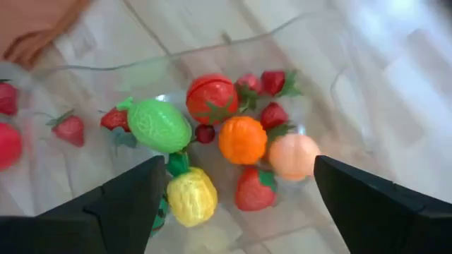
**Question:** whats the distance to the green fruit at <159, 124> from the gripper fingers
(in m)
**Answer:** around 0.147 m

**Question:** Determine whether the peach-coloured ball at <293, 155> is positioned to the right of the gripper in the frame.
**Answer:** yes

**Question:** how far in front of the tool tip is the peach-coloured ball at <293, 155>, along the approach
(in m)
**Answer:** around 0.110 m

